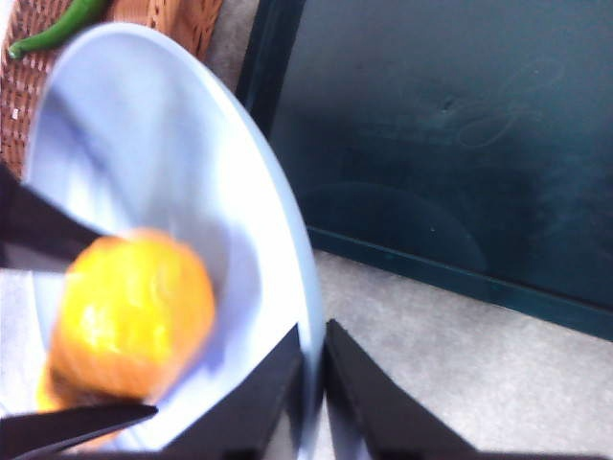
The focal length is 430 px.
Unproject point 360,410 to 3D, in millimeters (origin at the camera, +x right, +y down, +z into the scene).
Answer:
(8, 31, 74)

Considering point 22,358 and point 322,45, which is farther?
point 22,358

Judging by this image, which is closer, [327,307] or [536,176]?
[536,176]

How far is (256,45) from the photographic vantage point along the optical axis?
0.274 meters

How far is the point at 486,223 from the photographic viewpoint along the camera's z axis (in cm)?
18.9

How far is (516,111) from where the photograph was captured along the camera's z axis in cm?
18.8

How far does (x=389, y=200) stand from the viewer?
0.215 meters

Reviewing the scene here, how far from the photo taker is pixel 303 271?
9.5 centimetres

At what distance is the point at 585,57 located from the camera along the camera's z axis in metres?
0.176

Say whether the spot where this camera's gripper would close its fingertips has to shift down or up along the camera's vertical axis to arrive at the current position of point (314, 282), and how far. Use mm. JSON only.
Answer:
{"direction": "up", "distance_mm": 18}

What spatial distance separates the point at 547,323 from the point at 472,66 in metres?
0.118

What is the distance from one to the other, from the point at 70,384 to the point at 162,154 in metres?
0.086

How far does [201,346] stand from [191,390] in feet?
0.050

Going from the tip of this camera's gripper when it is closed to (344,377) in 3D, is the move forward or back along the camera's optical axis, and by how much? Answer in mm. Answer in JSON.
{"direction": "back", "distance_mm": 36}

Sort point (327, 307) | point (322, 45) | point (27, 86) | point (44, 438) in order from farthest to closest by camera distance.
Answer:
point (27, 86), point (322, 45), point (327, 307), point (44, 438)

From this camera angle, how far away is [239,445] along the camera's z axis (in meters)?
0.066

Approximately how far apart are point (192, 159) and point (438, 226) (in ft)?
0.374

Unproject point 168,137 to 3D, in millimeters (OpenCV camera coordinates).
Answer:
(-53, -33, 158)

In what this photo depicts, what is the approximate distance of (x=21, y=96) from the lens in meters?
0.345

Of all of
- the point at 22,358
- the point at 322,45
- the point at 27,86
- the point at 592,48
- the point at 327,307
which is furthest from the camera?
the point at 22,358

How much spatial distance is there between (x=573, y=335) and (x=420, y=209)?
81 millimetres

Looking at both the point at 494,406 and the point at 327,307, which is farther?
the point at 327,307

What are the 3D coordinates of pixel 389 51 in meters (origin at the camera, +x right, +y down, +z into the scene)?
(0.039, -0.092, 0.226)

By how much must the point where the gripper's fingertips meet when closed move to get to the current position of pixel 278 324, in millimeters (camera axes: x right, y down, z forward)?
(-12, -1, 5)

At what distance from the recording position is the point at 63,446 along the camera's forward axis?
5.43 inches

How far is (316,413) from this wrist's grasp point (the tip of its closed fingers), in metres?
0.028
